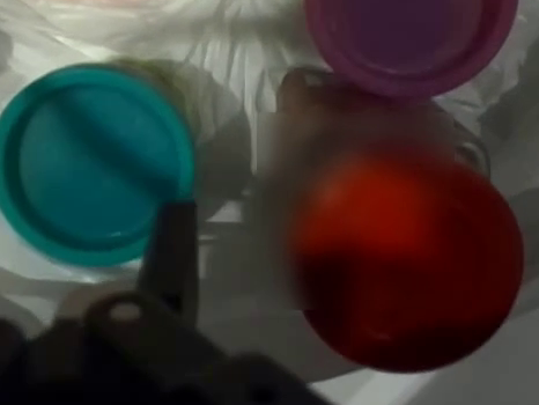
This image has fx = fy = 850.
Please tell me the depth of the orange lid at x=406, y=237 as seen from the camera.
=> 156 millimeters
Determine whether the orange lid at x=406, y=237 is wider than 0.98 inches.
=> yes
